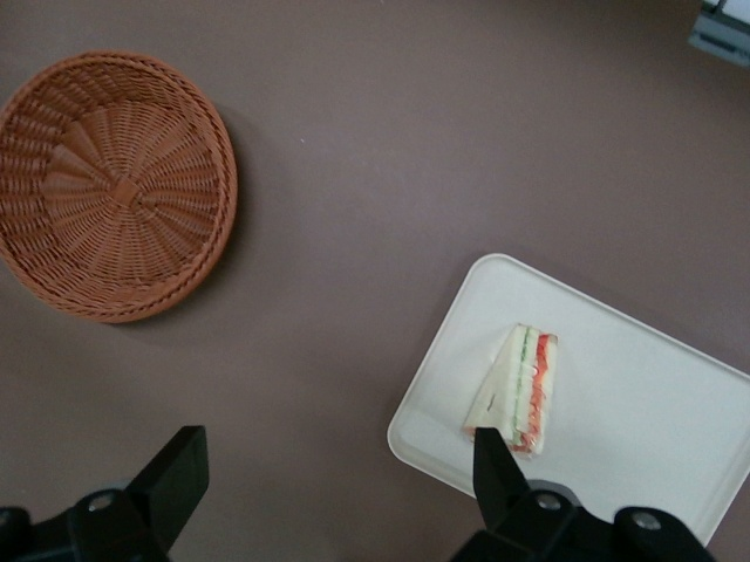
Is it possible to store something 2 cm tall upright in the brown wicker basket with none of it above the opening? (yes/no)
Yes
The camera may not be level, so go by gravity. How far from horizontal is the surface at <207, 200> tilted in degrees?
8 deg
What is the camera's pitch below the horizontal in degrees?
85 deg
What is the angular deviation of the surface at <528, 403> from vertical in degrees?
45 deg
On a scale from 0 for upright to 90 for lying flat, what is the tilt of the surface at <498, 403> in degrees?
6 deg
